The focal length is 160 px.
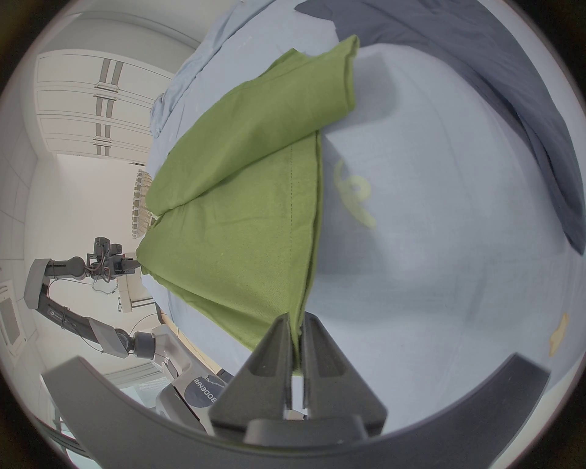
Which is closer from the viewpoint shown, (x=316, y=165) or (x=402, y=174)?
(x=402, y=174)

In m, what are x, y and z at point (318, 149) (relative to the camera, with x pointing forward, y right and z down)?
(0.115, 0.021, -0.068)

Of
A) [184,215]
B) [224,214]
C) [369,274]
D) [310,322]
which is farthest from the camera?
[184,215]

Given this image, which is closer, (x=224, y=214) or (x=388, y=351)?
(x=388, y=351)

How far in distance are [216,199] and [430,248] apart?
215 millimetres

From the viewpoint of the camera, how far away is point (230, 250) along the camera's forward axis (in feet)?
0.530

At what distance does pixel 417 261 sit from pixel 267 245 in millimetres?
112

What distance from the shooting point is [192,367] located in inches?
10.29

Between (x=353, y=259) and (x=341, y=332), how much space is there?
0.059 meters

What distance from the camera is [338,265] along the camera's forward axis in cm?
11.0

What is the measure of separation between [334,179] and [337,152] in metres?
0.022

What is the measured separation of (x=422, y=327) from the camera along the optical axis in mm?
75

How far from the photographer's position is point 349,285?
0.345 feet

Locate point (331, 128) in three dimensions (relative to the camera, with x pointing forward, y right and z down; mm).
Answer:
(112, 32, -87)

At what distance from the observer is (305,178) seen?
0.117 metres

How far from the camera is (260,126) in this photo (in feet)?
0.384

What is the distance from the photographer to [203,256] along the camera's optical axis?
0.192 metres

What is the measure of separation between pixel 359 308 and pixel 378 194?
0.079m

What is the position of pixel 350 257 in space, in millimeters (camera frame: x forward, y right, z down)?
(105, 41, 16)

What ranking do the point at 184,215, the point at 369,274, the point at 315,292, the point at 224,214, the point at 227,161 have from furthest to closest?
the point at 184,215 > the point at 224,214 > the point at 227,161 > the point at 315,292 > the point at 369,274

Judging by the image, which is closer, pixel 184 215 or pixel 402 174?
pixel 402 174

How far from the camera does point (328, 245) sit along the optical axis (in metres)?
0.114

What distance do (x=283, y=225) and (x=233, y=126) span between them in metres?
0.126
